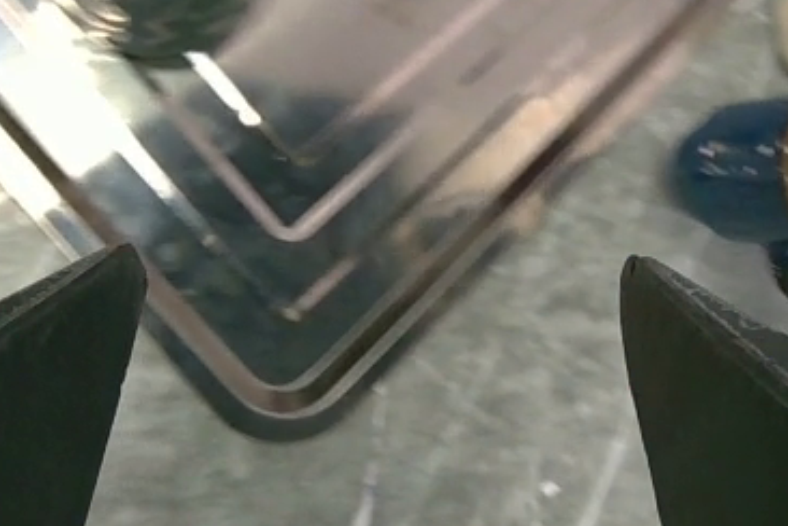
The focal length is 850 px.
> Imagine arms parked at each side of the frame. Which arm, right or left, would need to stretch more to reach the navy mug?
Left.
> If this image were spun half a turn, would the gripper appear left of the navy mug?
No.
